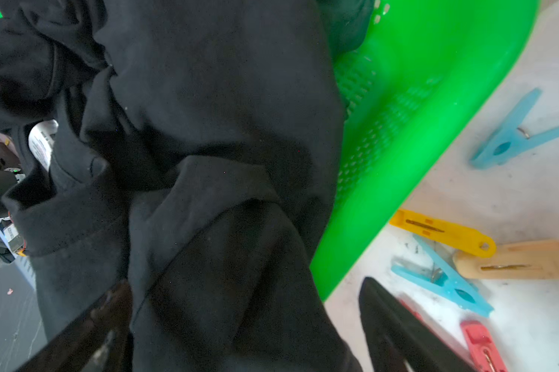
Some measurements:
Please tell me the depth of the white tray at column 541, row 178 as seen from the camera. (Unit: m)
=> 0.168
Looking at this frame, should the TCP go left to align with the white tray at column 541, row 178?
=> No.
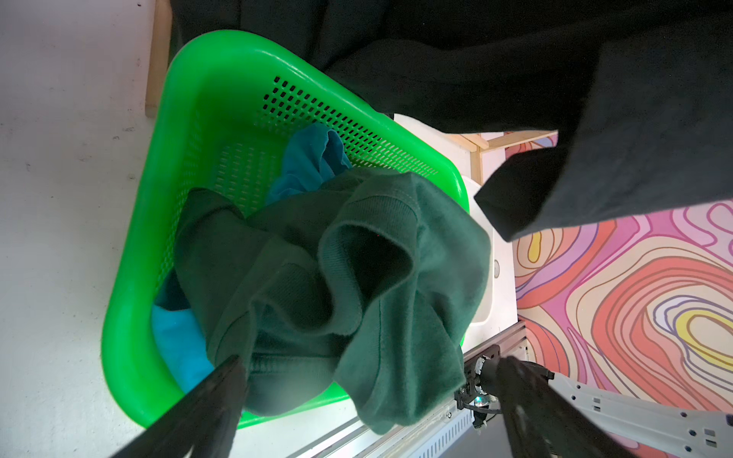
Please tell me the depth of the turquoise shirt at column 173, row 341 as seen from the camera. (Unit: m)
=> 0.154
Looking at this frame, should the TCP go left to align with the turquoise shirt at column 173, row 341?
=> Yes.
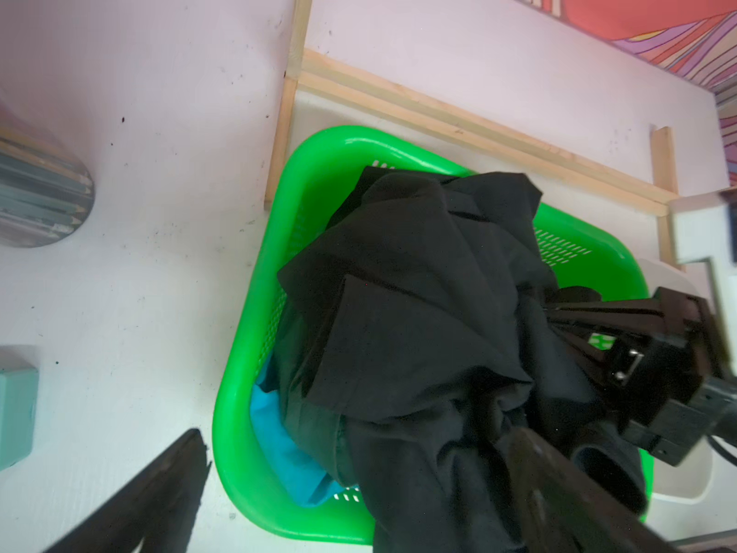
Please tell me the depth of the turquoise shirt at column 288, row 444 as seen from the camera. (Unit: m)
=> 0.192
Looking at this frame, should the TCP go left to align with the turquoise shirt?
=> Yes.
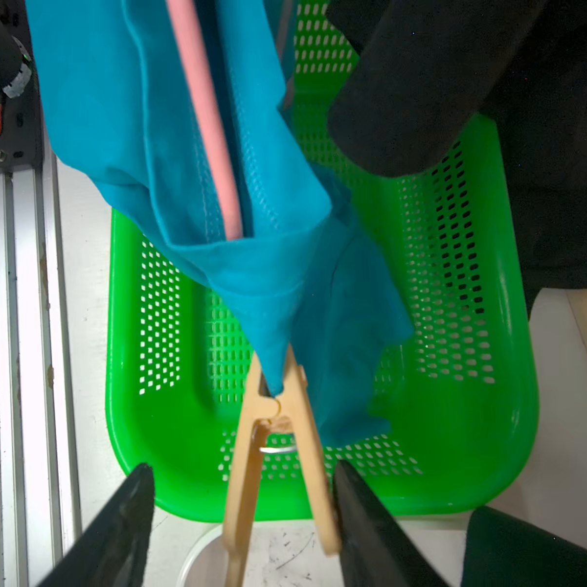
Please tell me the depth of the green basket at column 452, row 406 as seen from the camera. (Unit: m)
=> 0.244
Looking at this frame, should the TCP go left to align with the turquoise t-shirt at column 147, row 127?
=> Yes.
